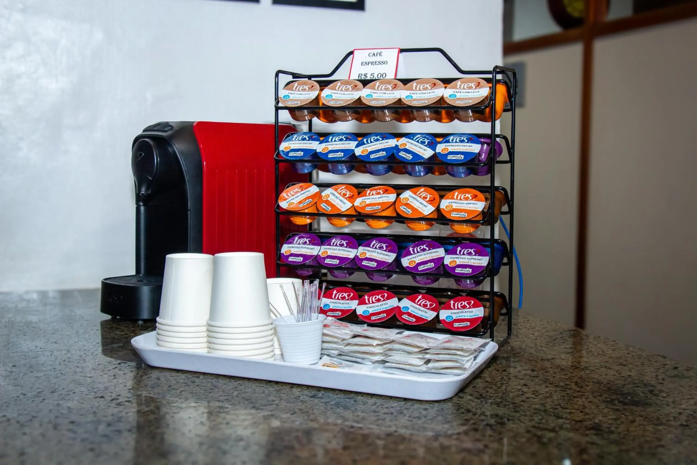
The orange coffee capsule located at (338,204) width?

4.7 cm.

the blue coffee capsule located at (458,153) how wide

4.7 cm.

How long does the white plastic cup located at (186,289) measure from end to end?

7.1 cm.

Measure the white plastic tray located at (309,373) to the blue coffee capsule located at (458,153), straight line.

29.6 cm.

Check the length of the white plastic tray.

31.2 cm.

